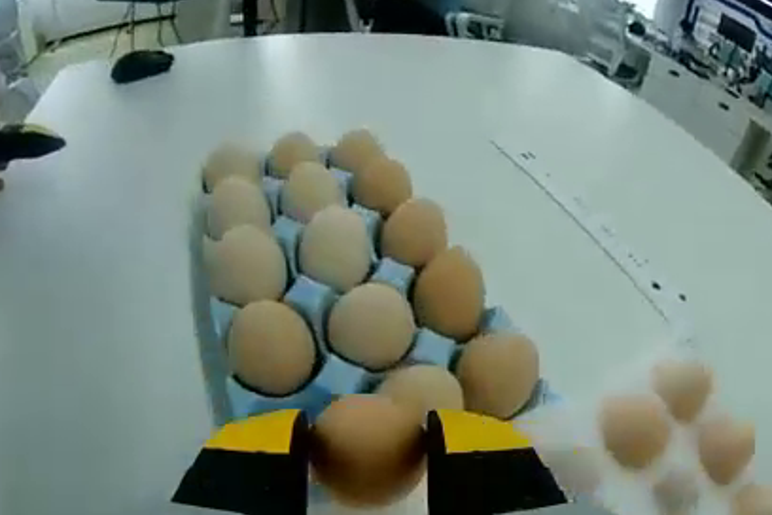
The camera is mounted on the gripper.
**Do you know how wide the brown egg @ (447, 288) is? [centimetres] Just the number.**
3.7

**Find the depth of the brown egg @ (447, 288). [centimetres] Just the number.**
19.8

